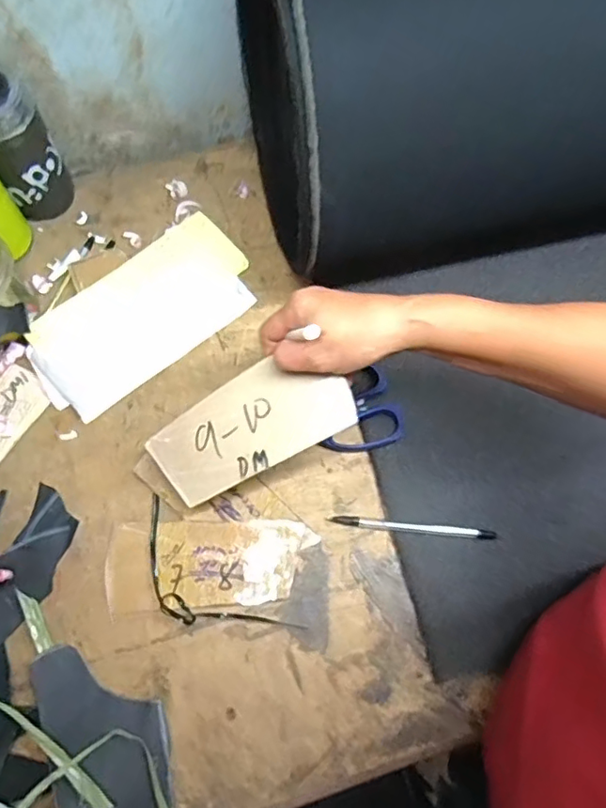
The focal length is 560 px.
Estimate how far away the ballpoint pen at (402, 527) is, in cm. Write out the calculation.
Edge pixels: (327, 519), (496, 536)
Physical size across the view ≈ 14.6 cm
Apparent size = √((496 − 327)² + (536 − 519)²) = 170 px
Depth = focal length × physical size ÷ apparent size = 560 × 14.6 ÷ 170 = 48.1 cm
